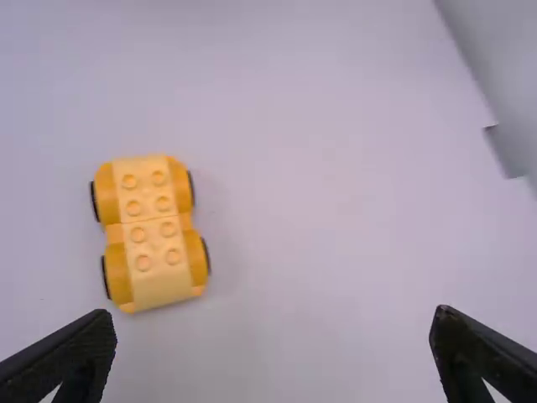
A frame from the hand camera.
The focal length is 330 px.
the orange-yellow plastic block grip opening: 4.9 centimeters
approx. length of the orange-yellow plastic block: 8.9 centimeters
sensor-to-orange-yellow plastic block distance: 18.2 centimeters
